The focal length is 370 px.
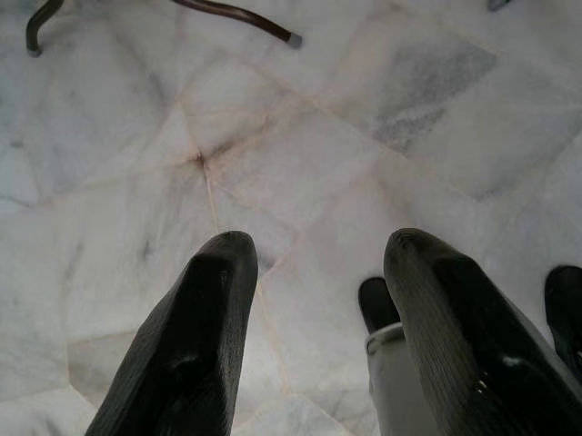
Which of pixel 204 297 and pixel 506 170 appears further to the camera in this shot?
pixel 506 170

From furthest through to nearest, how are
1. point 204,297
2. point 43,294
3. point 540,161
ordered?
1. point 43,294
2. point 540,161
3. point 204,297

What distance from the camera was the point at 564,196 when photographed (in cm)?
63.4

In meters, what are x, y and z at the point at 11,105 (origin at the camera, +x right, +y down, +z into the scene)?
(-0.700, -0.281, 0.902)

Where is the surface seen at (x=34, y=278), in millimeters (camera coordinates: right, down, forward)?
(-590, 132, 827)

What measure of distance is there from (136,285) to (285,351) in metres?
0.339

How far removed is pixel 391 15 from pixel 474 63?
0.188 metres

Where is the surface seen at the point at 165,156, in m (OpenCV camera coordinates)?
(-0.281, -0.135, 0.794)

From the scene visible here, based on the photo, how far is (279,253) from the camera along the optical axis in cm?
71.2

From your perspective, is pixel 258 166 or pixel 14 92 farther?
pixel 14 92

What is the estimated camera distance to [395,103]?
0.708 meters

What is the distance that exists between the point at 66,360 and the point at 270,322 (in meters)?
0.460

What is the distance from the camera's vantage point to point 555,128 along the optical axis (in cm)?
65.1

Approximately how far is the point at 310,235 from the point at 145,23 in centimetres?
64.4

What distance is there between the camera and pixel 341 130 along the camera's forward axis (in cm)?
72.1

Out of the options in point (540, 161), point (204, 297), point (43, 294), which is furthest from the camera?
point (43, 294)

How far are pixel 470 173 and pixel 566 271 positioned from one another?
0.221m

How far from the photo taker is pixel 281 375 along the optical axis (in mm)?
679

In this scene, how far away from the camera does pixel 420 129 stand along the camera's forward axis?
693 mm

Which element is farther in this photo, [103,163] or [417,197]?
[103,163]

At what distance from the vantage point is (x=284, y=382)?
2.220 feet

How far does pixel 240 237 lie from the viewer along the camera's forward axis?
93mm

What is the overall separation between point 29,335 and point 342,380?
68.6cm
